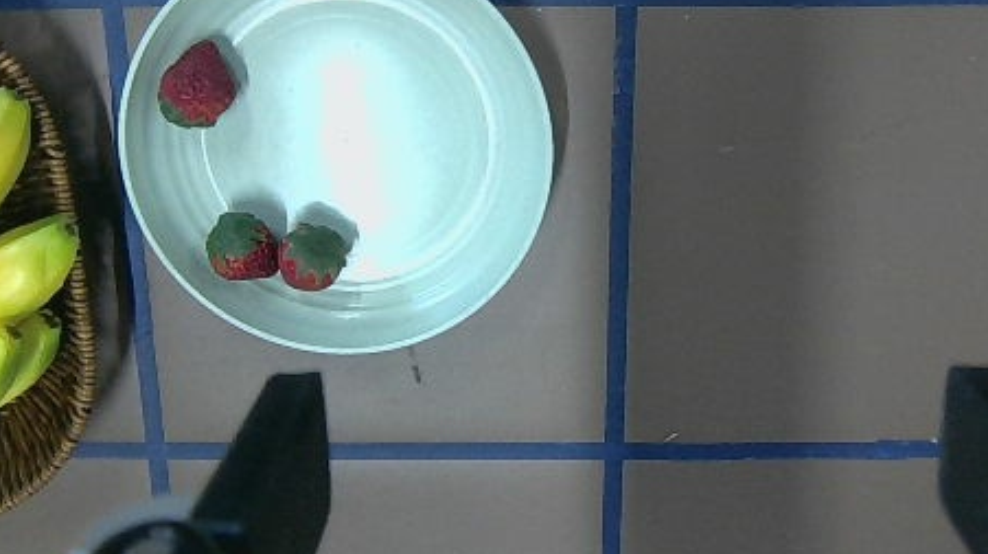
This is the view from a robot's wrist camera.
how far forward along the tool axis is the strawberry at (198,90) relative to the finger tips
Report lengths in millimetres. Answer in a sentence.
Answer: The fingertips would come level with the strawberry at (198,90) after a forward move of 291 mm.
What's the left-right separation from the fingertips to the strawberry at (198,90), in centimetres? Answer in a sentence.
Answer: The lateral shift required before the jaws line up with the strawberry at (198,90) is 17.6 cm left.
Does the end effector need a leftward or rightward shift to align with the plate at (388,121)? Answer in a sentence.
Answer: Aligning the TCP with the plate at (388,121) requires a shift to the left.
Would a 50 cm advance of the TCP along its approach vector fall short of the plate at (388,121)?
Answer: nope
